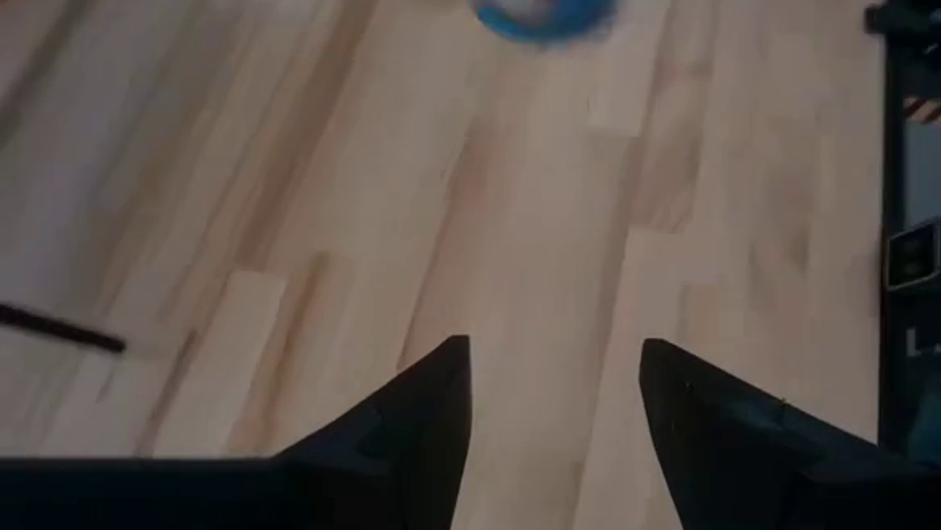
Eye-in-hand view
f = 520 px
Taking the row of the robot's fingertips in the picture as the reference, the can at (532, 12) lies above it.
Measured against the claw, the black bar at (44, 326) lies left.
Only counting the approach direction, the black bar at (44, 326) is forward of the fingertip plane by 22.6 centimetres.
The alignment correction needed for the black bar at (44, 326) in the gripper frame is 33.9 centimetres to the left and 9.8 centimetres down.
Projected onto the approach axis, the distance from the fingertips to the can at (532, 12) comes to 42.1 centimetres.
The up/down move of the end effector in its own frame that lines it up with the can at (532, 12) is 12.0 centimetres up.
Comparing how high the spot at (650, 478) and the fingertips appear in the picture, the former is lower.
